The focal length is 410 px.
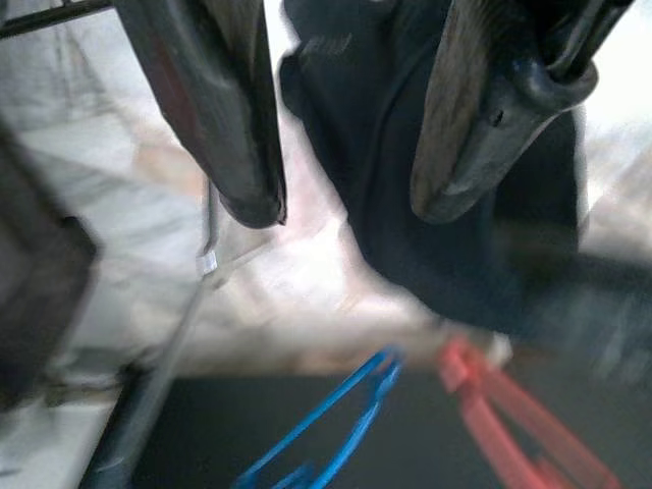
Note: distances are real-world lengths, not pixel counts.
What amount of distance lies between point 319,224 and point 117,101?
1.723 ft

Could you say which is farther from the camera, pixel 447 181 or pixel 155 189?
pixel 155 189

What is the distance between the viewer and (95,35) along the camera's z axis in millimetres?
776

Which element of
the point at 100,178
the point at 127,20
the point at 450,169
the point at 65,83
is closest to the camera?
the point at 127,20

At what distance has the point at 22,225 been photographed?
86.7 cm

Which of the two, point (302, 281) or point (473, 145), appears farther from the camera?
point (302, 281)

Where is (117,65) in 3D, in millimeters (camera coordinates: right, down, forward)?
(-417, -377, 809)

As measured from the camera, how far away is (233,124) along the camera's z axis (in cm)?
6.0

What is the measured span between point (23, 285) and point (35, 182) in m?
0.283

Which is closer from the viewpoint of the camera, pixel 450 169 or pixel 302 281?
pixel 450 169

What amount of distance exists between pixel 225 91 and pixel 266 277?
1.139 m

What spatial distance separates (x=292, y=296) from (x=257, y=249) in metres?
0.212

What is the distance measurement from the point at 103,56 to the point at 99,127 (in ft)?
0.518

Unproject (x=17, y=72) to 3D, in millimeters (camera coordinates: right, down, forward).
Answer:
(-632, -371, 828)

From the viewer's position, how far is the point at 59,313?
941mm

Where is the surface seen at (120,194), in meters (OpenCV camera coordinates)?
(-0.506, -0.146, 1.001)

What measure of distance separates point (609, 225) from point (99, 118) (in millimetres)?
1222

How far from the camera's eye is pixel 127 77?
822 millimetres

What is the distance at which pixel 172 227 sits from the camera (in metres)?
1.068

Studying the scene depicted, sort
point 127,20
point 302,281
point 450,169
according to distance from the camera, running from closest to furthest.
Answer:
point 127,20
point 450,169
point 302,281

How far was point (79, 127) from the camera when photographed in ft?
2.935

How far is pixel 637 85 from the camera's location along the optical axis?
2.558 feet

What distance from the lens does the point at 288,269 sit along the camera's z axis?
1153 mm
